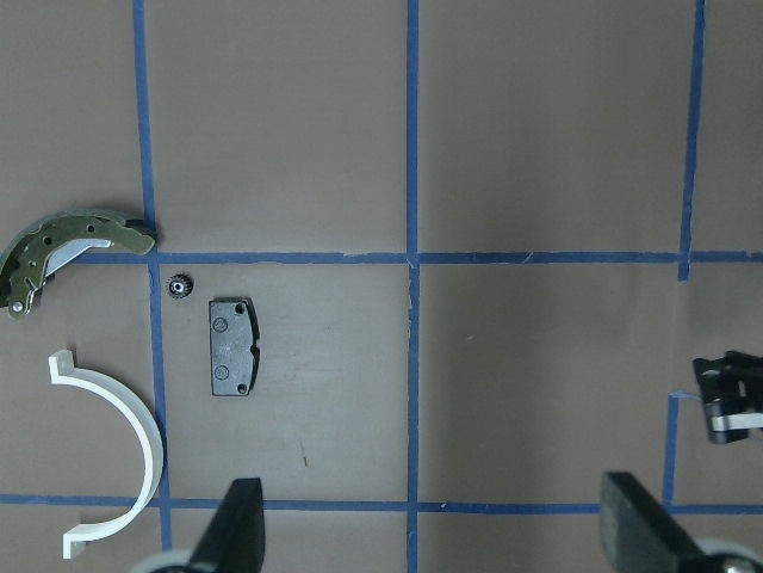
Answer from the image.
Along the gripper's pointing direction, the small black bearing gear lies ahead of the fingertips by 34.9 centimetres.
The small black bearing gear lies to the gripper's left.
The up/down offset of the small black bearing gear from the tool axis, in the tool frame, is 2.3 centimetres up.
